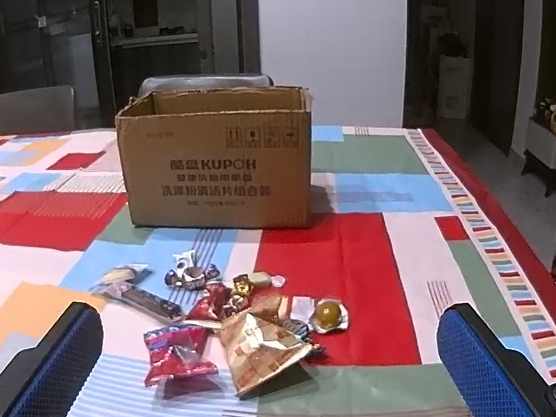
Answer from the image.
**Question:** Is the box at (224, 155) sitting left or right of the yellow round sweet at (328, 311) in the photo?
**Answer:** Left

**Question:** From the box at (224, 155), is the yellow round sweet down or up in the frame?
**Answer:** Down

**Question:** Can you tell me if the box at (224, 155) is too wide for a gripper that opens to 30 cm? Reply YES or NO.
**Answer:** NO

